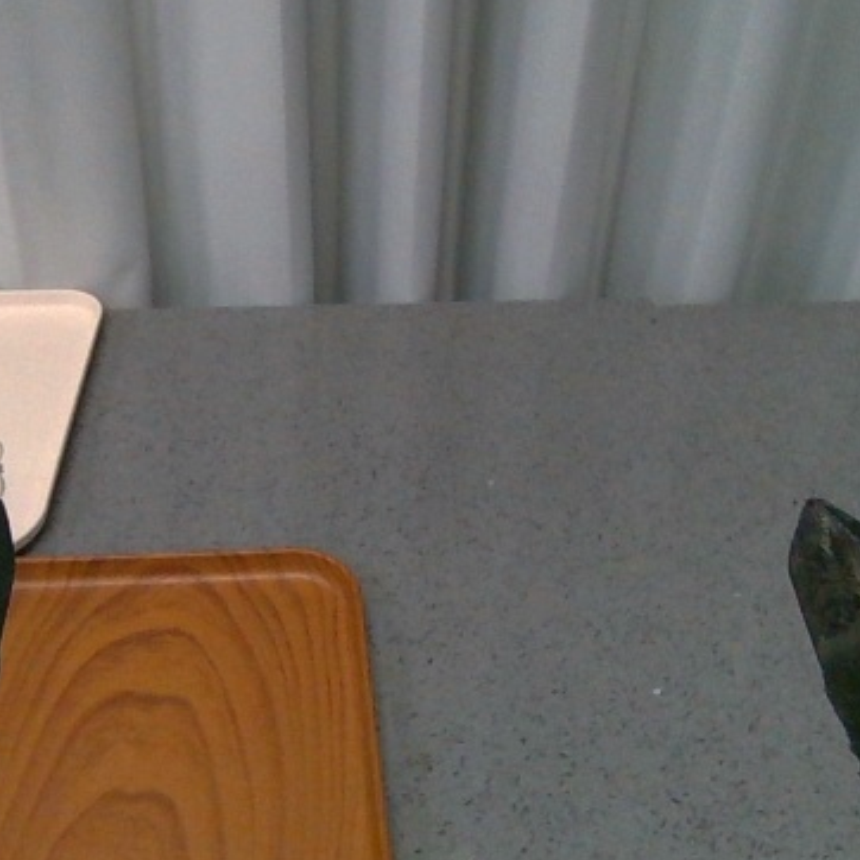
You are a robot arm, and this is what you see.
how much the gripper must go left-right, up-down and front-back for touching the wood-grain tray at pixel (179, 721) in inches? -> left by 2 in, then down by 11 in, then forward by 7 in
